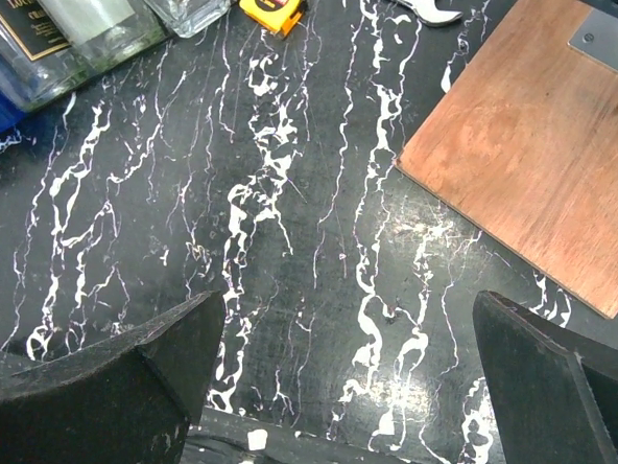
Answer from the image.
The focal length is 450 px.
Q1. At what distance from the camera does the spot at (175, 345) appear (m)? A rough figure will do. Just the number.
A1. 0.11

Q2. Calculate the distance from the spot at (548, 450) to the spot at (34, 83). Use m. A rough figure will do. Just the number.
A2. 0.53

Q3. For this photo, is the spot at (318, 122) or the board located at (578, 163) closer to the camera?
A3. board located at (578, 163)

